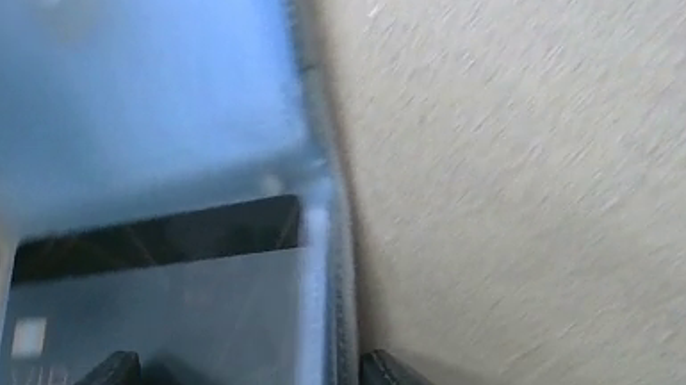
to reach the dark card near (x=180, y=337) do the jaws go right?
no
